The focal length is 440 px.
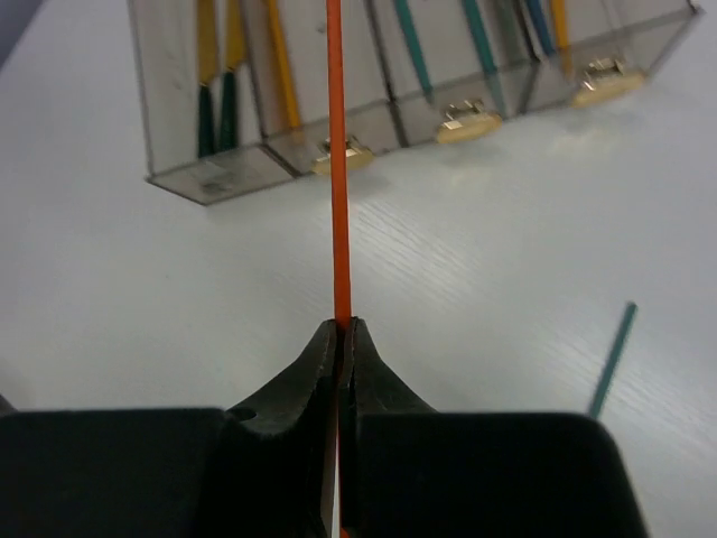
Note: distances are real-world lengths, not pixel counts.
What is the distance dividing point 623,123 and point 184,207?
31.2 cm

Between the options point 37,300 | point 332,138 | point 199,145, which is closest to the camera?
point 332,138

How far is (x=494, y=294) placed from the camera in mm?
283

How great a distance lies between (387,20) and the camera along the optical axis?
32.1 centimetres

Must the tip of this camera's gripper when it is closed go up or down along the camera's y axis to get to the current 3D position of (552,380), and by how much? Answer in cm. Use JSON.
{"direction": "down", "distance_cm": 4.7}

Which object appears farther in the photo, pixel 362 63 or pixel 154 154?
pixel 362 63

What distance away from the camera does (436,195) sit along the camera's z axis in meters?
0.299

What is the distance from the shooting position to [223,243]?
32.6cm

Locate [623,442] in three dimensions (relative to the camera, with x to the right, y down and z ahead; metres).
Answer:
(0.154, 0.100, 0.257)

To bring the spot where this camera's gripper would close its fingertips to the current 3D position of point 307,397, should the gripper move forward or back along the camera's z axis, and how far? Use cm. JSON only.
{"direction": "back", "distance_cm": 6.8}

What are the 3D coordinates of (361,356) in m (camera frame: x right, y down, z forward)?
(0.000, 0.020, 0.106)

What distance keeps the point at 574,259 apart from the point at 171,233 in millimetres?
285

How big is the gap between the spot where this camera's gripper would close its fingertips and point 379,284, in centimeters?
15.1

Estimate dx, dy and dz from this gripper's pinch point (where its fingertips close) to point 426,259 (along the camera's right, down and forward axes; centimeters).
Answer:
(4.9, -2.8, 14.6)

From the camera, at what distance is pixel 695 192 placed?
0.876 ft

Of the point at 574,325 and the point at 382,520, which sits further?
the point at 574,325

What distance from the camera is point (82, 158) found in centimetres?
36.4

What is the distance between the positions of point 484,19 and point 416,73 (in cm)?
5.8

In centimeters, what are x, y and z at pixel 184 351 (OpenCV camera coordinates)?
(-12.8, 5.8, 32.1)

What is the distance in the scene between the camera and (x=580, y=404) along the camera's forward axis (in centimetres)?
26.4

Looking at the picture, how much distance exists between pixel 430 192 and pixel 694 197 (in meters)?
0.160

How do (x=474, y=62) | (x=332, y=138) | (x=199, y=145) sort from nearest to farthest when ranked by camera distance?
(x=332, y=138) < (x=474, y=62) < (x=199, y=145)

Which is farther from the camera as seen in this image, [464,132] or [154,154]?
[154,154]

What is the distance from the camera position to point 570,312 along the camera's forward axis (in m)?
0.272

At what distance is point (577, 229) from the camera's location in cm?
27.8

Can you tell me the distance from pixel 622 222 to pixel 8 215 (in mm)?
472

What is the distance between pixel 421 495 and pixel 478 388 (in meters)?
0.263
